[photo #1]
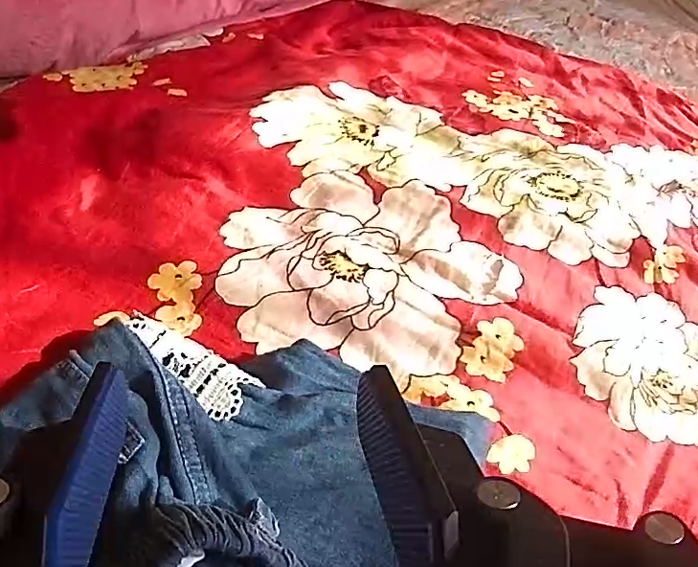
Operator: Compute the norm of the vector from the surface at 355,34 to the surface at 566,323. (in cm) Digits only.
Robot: 46.0
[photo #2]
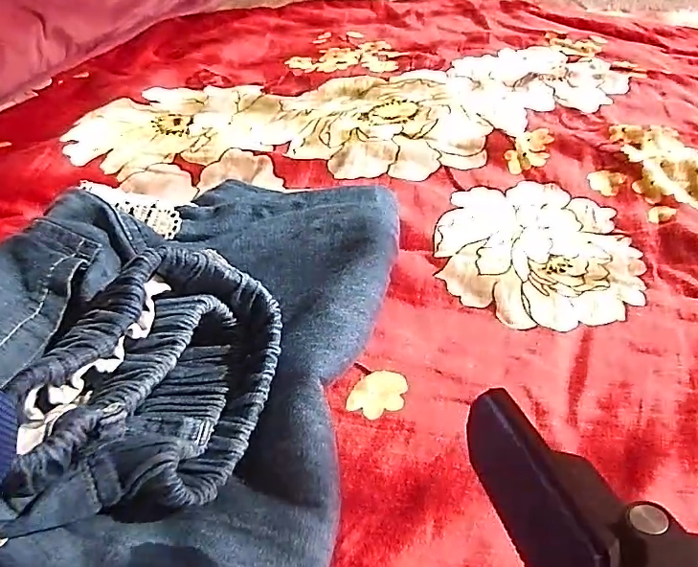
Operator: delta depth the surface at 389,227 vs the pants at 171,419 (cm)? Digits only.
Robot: 7.0
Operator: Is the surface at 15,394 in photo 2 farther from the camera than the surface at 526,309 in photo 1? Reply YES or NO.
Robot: NO
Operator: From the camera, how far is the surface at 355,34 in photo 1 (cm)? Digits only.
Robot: 64.1
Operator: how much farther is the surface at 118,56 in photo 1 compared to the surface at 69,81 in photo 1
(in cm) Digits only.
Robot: 10.7
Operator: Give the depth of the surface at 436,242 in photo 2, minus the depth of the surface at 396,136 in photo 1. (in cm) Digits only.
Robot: -14.4
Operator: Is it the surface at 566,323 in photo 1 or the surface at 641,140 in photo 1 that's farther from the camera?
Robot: surface at 641,140 in photo 1
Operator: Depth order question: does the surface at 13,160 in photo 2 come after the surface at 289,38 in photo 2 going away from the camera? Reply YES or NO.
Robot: NO
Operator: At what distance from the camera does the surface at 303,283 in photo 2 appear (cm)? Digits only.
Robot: 24.1
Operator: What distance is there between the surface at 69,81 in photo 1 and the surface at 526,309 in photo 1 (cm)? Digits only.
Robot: 40.3
